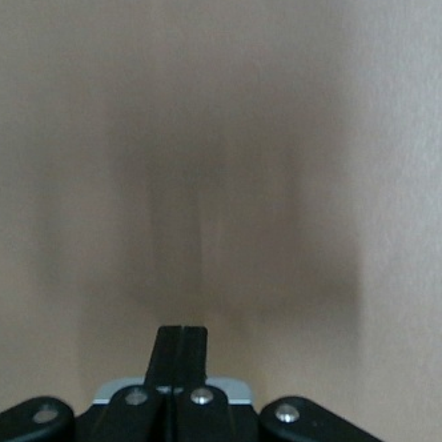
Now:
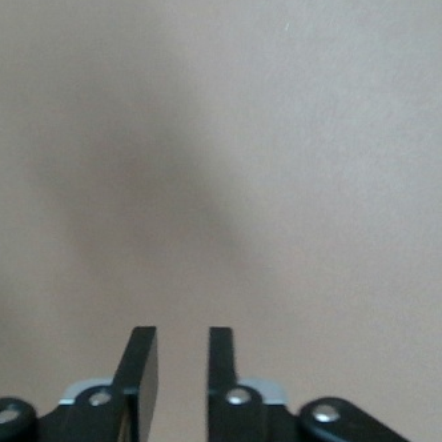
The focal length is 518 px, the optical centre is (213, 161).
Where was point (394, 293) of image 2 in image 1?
out of view
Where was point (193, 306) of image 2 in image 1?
out of view
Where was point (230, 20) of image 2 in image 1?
out of view
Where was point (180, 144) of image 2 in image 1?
out of view
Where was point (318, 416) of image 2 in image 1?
on the gripper
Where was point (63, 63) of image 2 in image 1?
out of view
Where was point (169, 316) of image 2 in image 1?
out of view
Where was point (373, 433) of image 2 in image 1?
on the gripper
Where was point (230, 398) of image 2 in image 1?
on the gripper
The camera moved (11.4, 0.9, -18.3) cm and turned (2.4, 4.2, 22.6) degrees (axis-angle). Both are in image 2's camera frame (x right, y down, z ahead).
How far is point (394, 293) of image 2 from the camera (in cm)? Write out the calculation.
In image 1: out of view, so can't triangulate
Estimated depth: about 33.9 cm
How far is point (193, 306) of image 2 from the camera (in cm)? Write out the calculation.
In image 1: out of view, so can't triangulate
Estimated depth: about 34.9 cm
